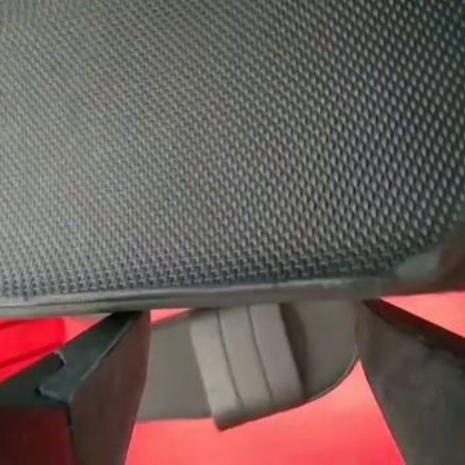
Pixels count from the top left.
Q: Are the gripper fingertips closer than 40 centimetres to the grey ribbed strap at pixel 242,368?
(a) Yes
(b) No
A: a
